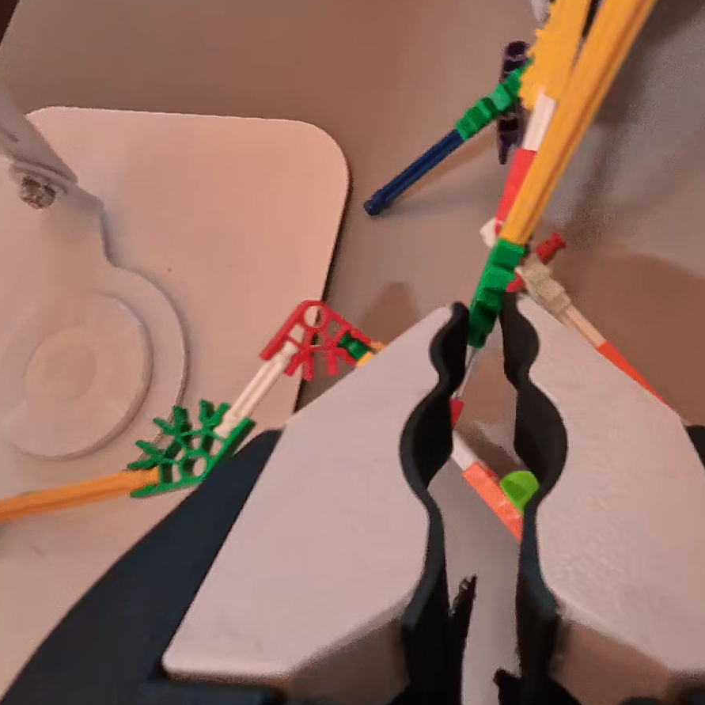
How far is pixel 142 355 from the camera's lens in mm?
249

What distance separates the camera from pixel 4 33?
0.341 metres

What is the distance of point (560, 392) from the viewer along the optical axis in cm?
9.7

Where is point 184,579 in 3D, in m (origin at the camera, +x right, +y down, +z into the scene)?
(-0.018, 0.026, 0.077)

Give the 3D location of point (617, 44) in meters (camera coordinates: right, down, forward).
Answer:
(0.046, -0.052, 0.102)

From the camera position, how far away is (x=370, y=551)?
0.076 metres

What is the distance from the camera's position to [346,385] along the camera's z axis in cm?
10.6

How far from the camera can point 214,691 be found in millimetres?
65

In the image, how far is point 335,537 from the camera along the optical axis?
0.258ft

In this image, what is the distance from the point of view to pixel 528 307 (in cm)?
12.1

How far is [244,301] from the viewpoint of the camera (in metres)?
0.251

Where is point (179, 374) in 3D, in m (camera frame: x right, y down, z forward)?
(-0.057, 0.009, 0.246)
